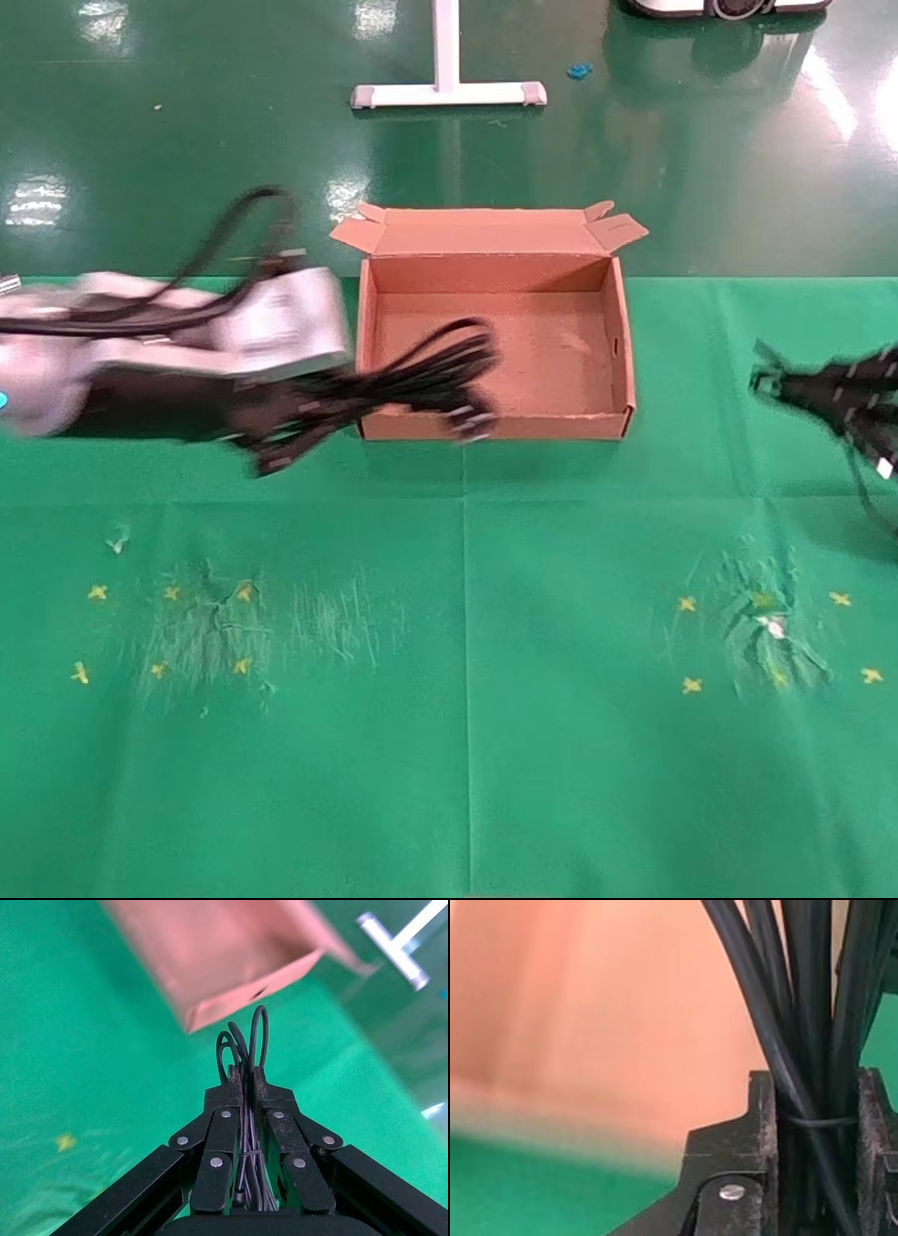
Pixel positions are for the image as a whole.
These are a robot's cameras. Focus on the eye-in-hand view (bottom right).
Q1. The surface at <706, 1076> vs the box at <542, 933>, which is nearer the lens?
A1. The surface at <706, 1076>, by the look of it.

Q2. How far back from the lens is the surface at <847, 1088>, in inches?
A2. 5.9 in, roughly.

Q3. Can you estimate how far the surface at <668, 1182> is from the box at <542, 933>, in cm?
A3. About 15.9 cm.

